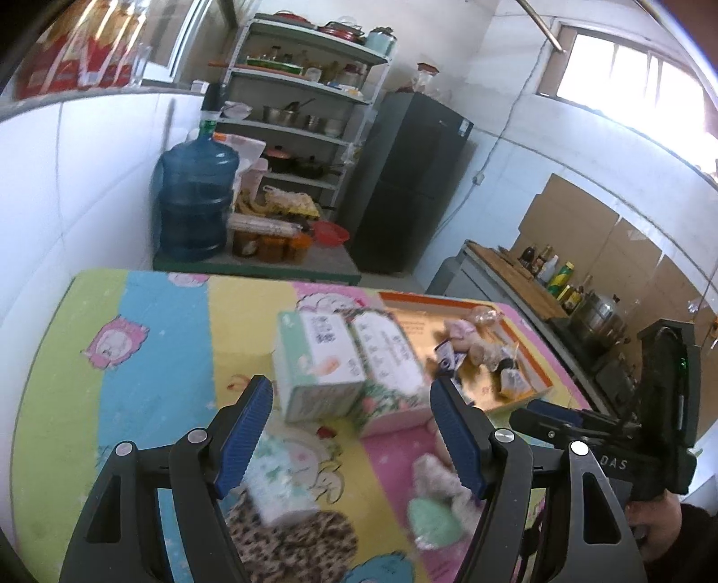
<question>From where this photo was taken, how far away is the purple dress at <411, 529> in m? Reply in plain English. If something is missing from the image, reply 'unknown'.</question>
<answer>unknown</answer>
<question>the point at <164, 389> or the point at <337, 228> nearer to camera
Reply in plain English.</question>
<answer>The point at <164, 389> is nearer the lens.</answer>
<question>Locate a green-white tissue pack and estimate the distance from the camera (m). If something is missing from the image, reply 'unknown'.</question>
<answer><274, 487>, 0.15 meters</answer>
